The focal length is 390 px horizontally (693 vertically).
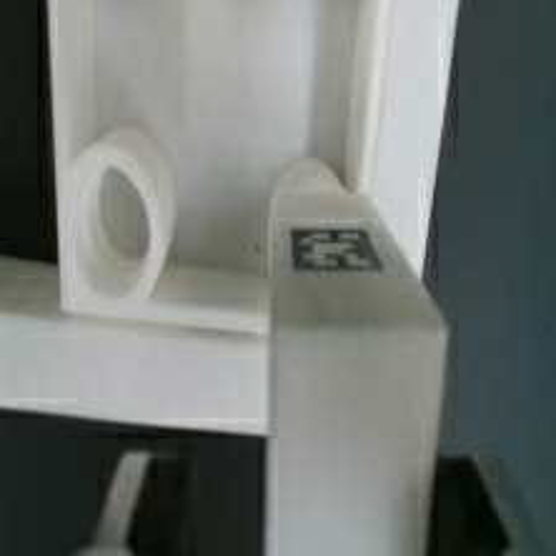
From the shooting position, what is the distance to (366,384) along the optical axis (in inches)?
2.39

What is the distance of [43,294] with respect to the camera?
14.3 cm

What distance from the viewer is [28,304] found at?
0.453ft

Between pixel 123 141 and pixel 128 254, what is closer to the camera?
pixel 123 141

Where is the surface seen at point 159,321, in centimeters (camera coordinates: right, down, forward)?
(-4.1, 0.8, 13.7)

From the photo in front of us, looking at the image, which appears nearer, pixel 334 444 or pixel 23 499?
pixel 334 444

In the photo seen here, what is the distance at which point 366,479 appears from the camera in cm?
6.3

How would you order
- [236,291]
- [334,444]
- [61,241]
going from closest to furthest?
[334,444], [61,241], [236,291]

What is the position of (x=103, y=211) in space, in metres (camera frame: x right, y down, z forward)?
(-0.067, -0.014, 0.153)

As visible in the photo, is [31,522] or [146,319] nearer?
[146,319]

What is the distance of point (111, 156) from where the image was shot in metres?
0.126

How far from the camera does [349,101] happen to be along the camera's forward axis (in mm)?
153

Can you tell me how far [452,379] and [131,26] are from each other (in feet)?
0.518

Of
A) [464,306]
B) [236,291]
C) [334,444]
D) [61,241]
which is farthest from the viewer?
[464,306]

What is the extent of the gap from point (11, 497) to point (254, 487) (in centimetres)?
10.9

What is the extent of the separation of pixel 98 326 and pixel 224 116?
6.2cm

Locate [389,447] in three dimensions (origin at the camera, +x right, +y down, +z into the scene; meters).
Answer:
(0.018, 0.015, 0.062)

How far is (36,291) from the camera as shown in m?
0.143

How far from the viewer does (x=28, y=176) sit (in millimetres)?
153

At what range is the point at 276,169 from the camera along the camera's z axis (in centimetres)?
15.7

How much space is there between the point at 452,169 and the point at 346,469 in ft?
0.409

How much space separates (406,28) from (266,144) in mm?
57

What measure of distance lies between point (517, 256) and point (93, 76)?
17.7 cm
